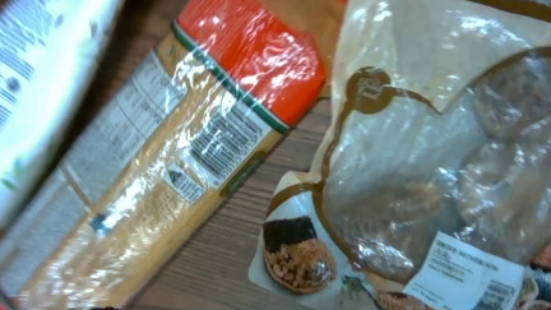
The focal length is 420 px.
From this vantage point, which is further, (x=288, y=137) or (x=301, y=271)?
(x=288, y=137)

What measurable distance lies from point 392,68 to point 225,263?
14.4cm

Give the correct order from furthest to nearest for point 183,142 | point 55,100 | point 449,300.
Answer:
point 55,100 > point 183,142 > point 449,300

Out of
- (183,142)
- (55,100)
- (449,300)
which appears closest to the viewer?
(449,300)

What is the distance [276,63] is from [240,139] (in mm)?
43

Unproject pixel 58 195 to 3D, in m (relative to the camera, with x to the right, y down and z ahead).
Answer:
(-0.120, 0.023, 0.237)

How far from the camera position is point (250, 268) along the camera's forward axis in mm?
233

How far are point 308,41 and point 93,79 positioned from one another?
0.416 ft

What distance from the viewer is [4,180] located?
24.4 cm

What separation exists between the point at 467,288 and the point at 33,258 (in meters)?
0.231

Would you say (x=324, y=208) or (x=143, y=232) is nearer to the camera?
(x=324, y=208)

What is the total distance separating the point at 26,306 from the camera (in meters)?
0.239

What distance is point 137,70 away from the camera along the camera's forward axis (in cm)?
22.7

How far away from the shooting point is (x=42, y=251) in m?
0.237

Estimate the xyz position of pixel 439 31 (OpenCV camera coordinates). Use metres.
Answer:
(0.075, -0.057, 0.188)

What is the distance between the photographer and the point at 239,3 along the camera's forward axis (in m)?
0.209

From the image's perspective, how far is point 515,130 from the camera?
0.184 meters

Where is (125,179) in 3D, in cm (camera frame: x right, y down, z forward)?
(-7.9, 1.3, 22.6)

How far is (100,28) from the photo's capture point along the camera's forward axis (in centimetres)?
23.3

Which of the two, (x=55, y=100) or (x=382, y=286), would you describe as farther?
(x=55, y=100)

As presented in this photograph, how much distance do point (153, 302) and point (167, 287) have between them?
1.4 cm

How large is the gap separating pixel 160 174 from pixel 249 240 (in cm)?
6.2

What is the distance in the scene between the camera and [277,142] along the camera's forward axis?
0.234 metres
